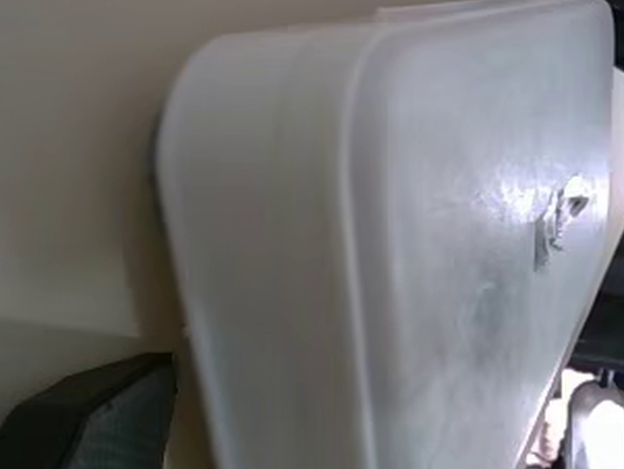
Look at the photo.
Prompt: Where along the depth axis is pixel 216,341, counting from the camera?
A: 3.5cm
B: 15.3cm
C: 9.3cm
D: 5.7cm
Response: C

Prompt: So how far away from us is pixel 139,461 in this picture?
A: 8.1cm
B: 13.4cm
Response: A

Prompt: From the viewpoint of this shot, is pixel 343,206 under 5cm away?
A: Yes
B: No
Response: B

